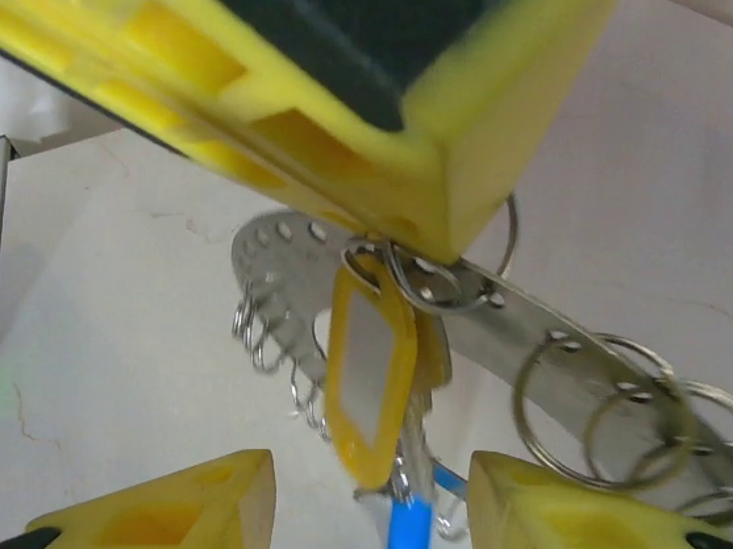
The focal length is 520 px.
Q: Can you tell how far point <711, 381> is from the camera (centimeters)?
A: 26.6 cm
Q: From where this photo was taken, how far away is point <470, 425> (centimeters)?
A: 26.1 cm
Q: I'd like the distance from the camera to point <634, 283>. (Unit: centimeters)
A: 31.4 cm
Q: how far away is point <711, 381> from point <634, 283>
(Unit: centimeters)
A: 7.1 cm
Q: Measured from the camera, is point <640, 262> farther than point <727, 423>? (yes/no)
A: yes
Q: Say how far point <644, 335> is from point <470, 425>. (Unit: centimeters)
A: 11.5 cm
